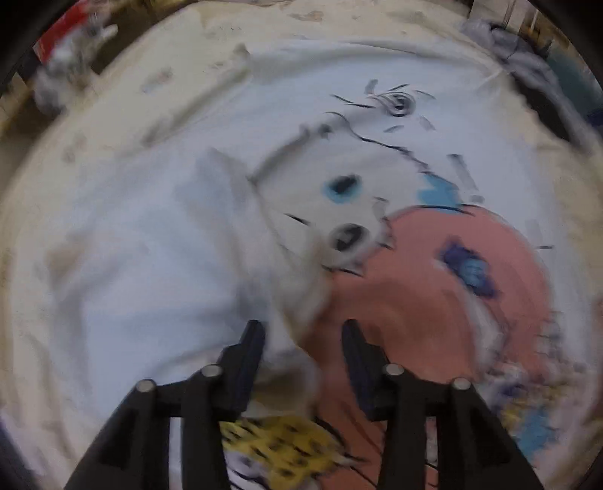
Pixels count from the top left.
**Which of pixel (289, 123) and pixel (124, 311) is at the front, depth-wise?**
pixel (124, 311)

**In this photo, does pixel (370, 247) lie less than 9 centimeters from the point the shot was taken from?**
No

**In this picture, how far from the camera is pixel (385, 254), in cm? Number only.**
11.6

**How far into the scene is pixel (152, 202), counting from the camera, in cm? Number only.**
12.9

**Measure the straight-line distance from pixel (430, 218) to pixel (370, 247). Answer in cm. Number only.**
4.4

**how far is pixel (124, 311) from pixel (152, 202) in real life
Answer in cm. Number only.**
7.4

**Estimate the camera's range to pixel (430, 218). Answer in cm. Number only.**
12.0

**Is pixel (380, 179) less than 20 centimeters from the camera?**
Yes

